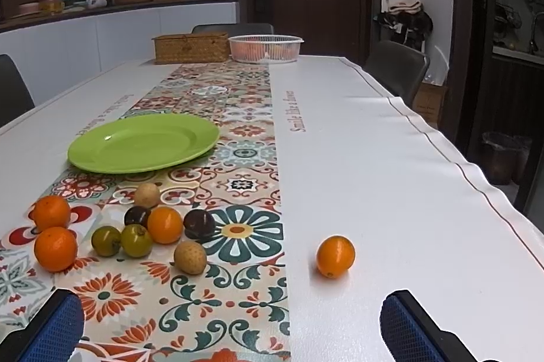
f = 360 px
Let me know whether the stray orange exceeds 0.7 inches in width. Yep.
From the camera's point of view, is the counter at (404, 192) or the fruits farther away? The counter.
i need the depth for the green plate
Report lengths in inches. 21.1 inches.
